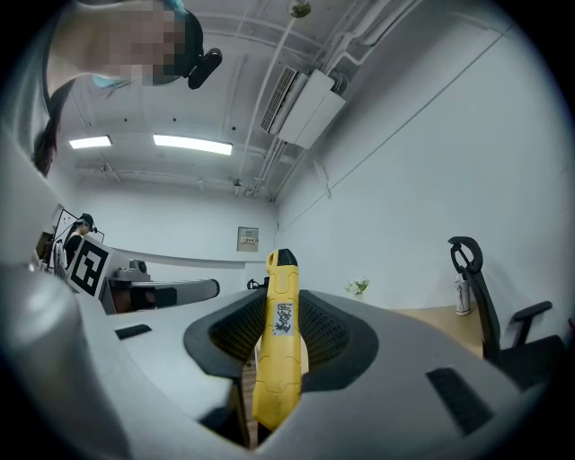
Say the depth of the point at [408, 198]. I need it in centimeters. roughly 81.3cm
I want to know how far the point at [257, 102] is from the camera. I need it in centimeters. roughly 128.5cm
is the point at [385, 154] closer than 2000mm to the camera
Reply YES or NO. YES
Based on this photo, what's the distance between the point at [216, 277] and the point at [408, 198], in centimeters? roughly 315.8cm
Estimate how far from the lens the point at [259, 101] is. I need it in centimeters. roughly 127.7cm
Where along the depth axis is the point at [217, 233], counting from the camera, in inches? roughly 107.6in
